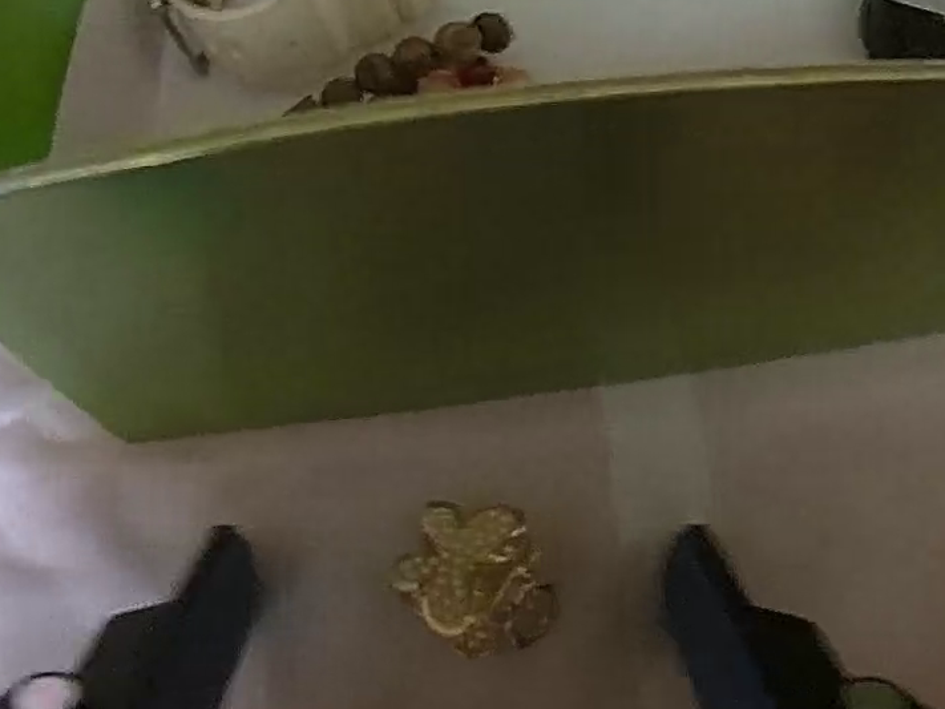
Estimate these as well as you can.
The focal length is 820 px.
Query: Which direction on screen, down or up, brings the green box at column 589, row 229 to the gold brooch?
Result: Down
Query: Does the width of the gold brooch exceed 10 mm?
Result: Yes
